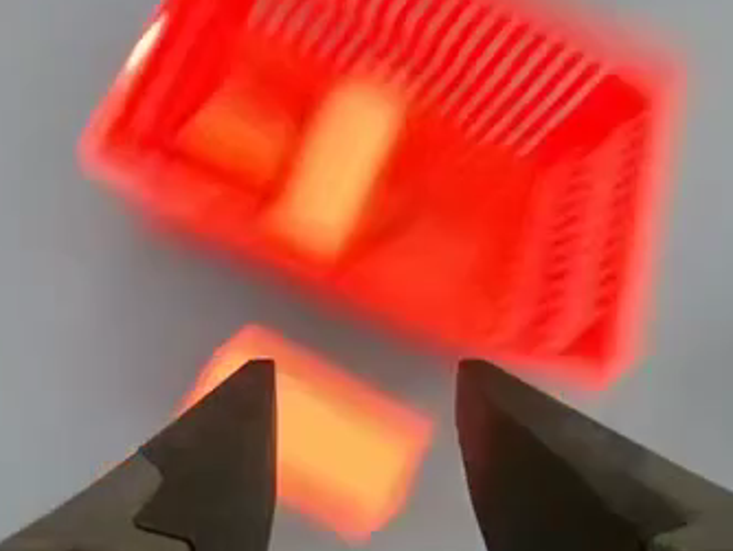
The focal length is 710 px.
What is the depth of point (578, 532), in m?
0.068
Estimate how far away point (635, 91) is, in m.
0.246
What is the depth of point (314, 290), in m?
0.255
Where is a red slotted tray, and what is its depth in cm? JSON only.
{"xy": [499, 255], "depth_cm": 27.3}
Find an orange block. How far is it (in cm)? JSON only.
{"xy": [352, 437], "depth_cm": 22.1}
